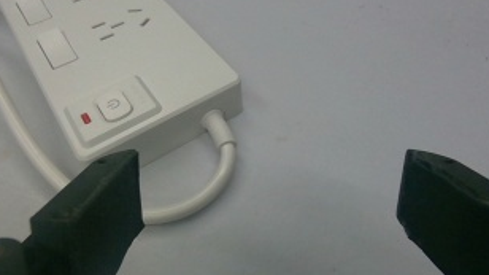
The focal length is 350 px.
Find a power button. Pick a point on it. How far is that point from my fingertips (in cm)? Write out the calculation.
Where the fingertips would meet: pixel (264, 167), depth ≈ 11.2 cm
Power button: pixel (115, 107), depth ≈ 15.8 cm
Ahead = object depth - fingertip depth = 15.8 - 11.2 = 4.6 cm
Right of the fingertips ≈ -6.5 cm
Down from the fingertips ≈ -2.5 cm
Distance = √(ahead² + right² + down²) = √(4.6² + (-6.5)² + (-2.5)²) = 8.3 cm
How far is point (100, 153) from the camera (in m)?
0.150
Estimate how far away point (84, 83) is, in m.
0.170
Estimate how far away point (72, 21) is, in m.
0.198
